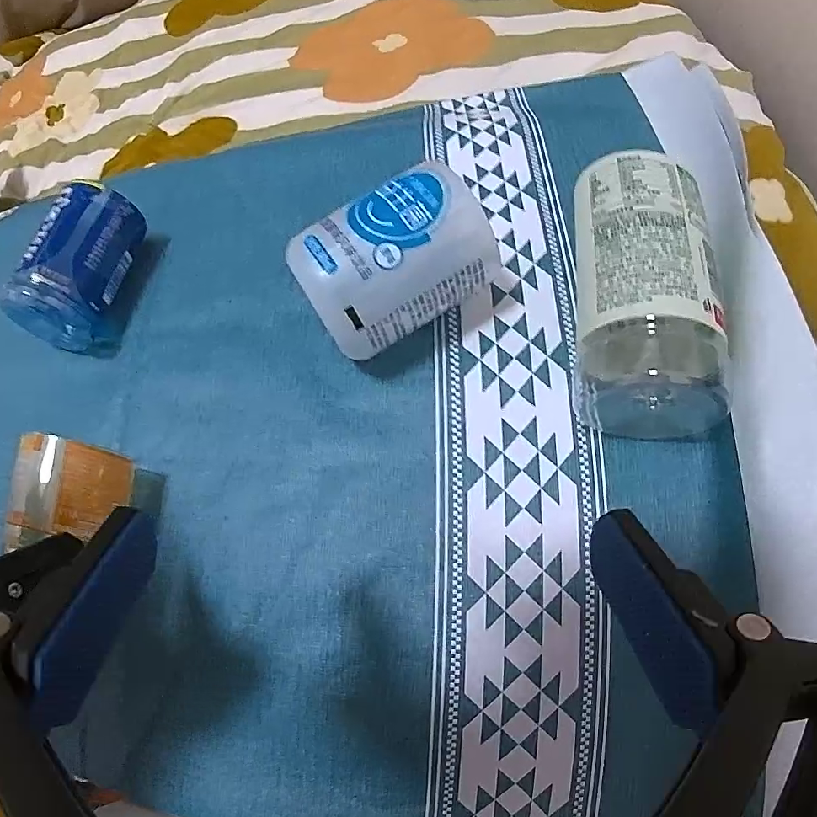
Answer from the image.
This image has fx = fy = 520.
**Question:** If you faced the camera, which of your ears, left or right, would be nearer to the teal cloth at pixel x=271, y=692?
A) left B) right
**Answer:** B)

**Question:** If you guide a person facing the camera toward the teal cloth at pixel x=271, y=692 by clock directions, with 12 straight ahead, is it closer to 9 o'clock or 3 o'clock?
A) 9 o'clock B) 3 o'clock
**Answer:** B)

